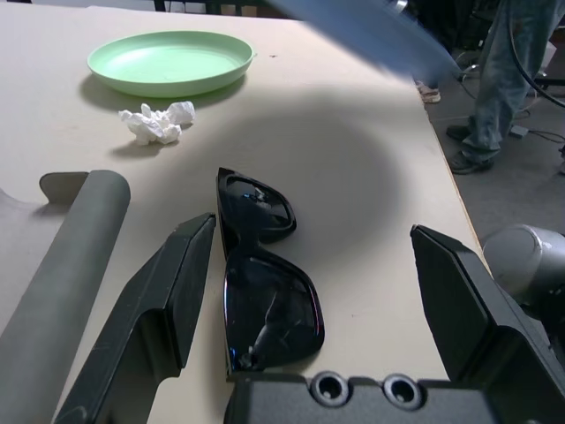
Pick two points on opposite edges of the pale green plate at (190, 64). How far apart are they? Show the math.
True size ≈ 18.1 cm
Opposite edges: (88, 64), (250, 64)
Apparent size = 250 − 88 = 162 px
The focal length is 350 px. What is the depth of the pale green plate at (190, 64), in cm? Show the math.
Depth = focal length × true size / apparent size = 350 × 18.1 / 162 = 39.1 cm
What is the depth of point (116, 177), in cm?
23.7
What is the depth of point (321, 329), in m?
0.177
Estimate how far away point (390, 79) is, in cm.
43.8
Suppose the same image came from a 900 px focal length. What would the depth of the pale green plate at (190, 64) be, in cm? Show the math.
Depth = focal length × true size / apparent size = 900 × 18.1 / 162 = 100.6 cm
